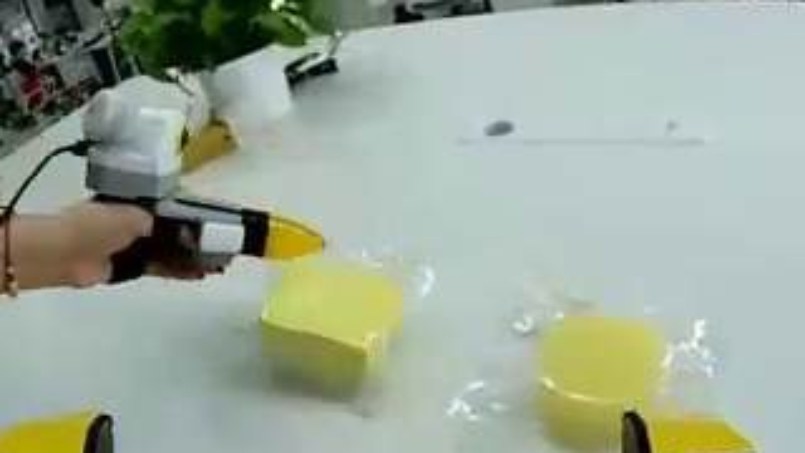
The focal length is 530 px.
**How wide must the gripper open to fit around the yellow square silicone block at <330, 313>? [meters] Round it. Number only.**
0.10

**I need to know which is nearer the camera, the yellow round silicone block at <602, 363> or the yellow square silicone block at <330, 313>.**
yellow round silicone block

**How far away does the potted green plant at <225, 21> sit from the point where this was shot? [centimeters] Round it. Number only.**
74

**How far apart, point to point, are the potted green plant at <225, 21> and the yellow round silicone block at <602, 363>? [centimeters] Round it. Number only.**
67

